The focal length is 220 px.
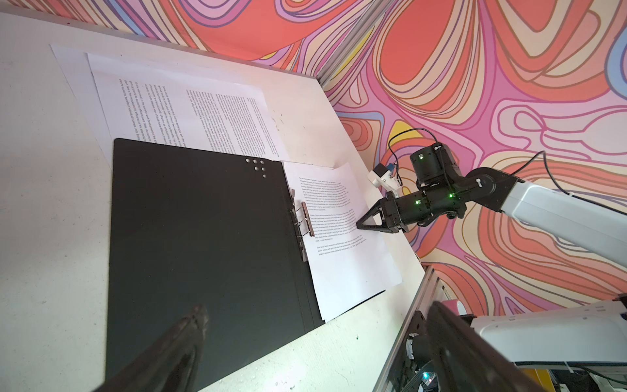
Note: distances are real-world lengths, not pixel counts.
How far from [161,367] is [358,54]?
843 mm

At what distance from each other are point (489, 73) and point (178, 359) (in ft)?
2.428

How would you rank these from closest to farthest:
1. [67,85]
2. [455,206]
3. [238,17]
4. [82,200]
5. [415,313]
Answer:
[82,200]
[67,85]
[455,206]
[238,17]
[415,313]

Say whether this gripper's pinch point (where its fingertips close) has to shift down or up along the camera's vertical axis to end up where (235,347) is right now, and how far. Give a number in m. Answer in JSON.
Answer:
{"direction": "down", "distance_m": 0.139}

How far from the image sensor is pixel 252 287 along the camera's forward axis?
0.332 metres

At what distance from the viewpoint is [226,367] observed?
0.271 metres

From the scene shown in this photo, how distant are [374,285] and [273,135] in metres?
0.400

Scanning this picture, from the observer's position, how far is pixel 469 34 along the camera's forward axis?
0.547 m

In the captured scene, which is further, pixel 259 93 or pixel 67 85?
pixel 259 93

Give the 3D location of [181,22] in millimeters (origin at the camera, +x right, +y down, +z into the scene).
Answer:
(-268, -317, 438)

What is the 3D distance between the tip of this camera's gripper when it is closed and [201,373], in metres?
0.253

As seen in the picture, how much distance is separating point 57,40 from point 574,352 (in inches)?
33.43

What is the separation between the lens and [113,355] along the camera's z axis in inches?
8.59

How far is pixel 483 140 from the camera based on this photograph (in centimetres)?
57.5

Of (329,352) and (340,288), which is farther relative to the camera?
(340,288)

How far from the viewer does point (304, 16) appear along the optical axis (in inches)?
22.69

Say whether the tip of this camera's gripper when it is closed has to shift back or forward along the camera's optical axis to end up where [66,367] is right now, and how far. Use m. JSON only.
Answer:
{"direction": "forward", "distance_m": 0.105}

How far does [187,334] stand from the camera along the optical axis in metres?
0.080

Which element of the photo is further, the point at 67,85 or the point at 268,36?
the point at 268,36

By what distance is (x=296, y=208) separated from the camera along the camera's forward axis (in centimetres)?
45.5

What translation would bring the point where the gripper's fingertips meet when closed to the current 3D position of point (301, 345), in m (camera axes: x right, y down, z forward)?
(-0.021, 0.172, 0.249)

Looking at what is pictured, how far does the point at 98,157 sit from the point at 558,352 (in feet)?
2.289

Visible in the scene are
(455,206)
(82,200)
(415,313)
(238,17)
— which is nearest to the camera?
(82,200)

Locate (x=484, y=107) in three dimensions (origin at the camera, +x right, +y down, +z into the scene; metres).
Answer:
(0.430, -0.202, 0.559)

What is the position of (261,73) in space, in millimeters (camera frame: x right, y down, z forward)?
(-145, -297, 585)

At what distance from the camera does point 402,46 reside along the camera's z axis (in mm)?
645

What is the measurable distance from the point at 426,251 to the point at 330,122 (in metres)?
0.510
